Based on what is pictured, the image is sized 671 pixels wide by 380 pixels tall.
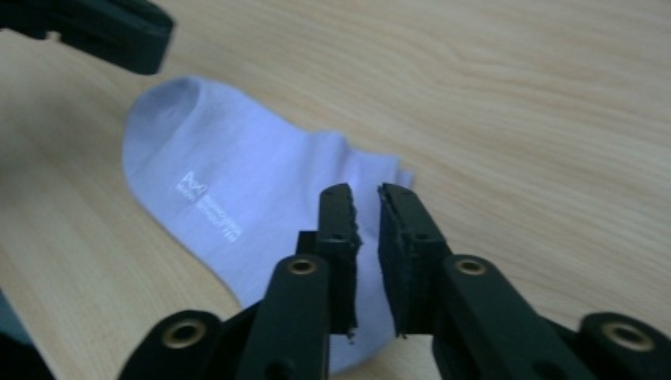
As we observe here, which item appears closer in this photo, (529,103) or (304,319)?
(304,319)

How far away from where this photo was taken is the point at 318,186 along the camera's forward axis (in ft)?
0.53

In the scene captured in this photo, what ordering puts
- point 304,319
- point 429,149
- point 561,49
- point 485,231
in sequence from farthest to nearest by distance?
point 561,49
point 429,149
point 485,231
point 304,319

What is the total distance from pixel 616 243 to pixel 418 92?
0.382 ft

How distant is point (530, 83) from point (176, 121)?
0.653 feet

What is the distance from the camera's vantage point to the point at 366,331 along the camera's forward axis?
0.406 feet

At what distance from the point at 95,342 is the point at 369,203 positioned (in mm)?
130

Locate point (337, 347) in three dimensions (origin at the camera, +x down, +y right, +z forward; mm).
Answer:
(56, 1, 122)

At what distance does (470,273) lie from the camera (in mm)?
68

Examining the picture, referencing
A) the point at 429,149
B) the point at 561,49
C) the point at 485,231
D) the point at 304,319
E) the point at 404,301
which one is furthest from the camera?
the point at 561,49

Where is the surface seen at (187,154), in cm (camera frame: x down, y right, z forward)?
(-1.9, -7.8, 18.2)

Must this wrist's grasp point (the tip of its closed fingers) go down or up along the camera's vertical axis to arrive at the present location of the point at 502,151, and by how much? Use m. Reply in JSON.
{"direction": "up", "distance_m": 0.025}

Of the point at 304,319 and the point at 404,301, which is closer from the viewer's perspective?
the point at 304,319

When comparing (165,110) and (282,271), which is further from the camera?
(165,110)

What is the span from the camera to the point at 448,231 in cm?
14.9

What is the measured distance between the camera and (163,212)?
6.71 inches

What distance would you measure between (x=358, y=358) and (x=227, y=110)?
14.5 cm

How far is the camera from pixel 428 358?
0.409 feet

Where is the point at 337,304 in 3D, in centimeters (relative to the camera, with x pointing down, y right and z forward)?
(2.5, 0.1, 7.5)

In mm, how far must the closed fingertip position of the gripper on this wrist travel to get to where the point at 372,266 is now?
29

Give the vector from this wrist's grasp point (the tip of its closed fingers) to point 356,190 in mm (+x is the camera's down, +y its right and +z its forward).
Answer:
(-6, 1, 49)

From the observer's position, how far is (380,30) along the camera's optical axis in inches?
9.01

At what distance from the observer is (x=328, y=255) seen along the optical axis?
0.07 meters

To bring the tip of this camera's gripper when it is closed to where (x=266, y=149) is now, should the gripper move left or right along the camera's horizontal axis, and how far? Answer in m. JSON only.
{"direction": "left", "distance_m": 0.045}

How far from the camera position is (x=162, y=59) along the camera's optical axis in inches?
6.41

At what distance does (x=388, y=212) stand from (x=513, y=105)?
0.432ft
